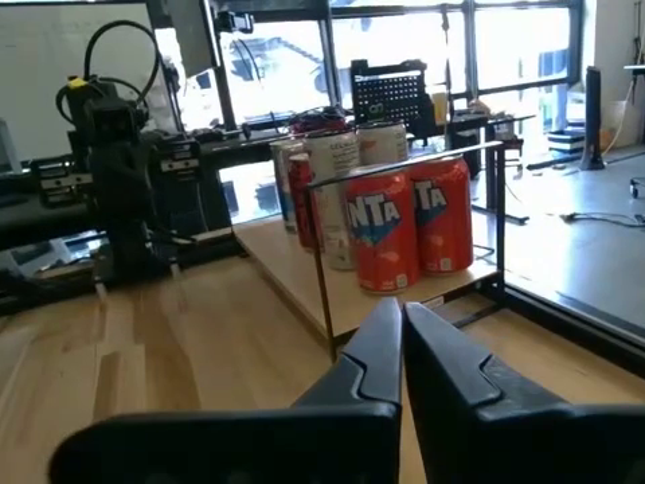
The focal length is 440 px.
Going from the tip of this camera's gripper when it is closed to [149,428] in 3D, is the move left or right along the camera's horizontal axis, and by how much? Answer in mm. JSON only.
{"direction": "left", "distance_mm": 35}

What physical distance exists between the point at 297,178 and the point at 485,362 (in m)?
0.499

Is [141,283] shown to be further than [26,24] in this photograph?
No

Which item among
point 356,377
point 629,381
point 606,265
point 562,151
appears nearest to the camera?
point 356,377

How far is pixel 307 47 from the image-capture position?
3.633 meters

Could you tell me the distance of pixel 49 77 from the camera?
1960 millimetres

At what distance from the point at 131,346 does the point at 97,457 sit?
20.90 inches

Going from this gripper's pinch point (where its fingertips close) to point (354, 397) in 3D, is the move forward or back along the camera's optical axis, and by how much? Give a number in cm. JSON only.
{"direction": "back", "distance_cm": 4.8}

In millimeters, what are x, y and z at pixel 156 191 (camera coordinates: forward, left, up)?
(573, 208, 64)

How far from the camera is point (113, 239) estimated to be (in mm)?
695

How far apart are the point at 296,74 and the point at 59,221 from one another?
9.747 ft

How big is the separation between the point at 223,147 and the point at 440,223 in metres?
0.846

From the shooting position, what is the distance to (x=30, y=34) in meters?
1.908

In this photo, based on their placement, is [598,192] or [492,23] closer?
[598,192]

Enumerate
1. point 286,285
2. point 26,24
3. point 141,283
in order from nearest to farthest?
point 286,285
point 141,283
point 26,24

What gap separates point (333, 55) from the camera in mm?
3683

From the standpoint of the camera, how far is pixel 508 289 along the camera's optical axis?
0.450 m

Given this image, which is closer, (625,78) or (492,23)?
(492,23)

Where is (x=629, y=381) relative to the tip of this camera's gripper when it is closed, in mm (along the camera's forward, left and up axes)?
(215, -225, -93)

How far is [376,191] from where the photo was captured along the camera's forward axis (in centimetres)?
39.3

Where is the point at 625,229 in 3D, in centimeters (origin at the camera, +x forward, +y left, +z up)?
(268.6, -202.2, 8.6)

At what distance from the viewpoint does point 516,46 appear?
432.7 cm

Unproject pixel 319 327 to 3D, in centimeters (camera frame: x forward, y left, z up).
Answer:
(41.1, 0.2, -8.0)

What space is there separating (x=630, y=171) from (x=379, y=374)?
492.7cm

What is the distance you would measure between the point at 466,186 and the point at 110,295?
543 mm

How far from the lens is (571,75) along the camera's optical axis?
181.73 inches

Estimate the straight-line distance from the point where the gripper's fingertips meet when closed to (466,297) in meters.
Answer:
0.408
